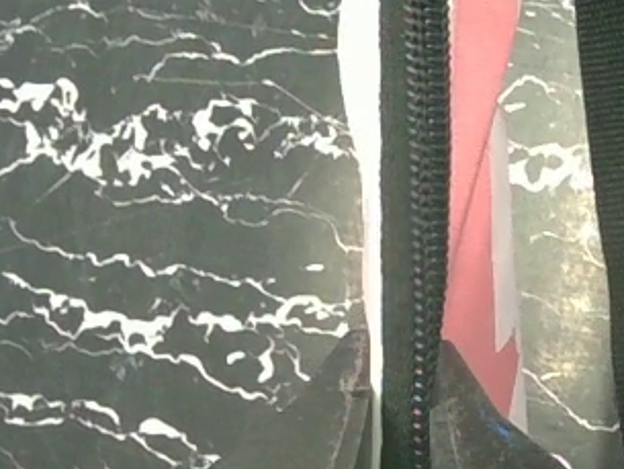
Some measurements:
Tell me the distance from the camera to the surface at (164, 310).

53.8 centimeters

Could you tell me how far apart the surface at (494, 467) and the strap seen at (614, 117) really are?

17.0 centimeters

The strap seen at (614, 117) nearer to the lens than the surface at (561, 181)?

Yes

How far are the surface at (164, 310) and the surface at (70, 37) from each other?

19.8 centimeters

I'd like to know the distance between the surface at (25, 142) and the surface at (561, 181).

35.2 centimeters

Give the depth of the surface at (494, 467) relative to the camera.

8.7 centimeters

Which one is less deep in the scene, the surface at (5, 99) or the surface at (213, 447)?

The surface at (213, 447)

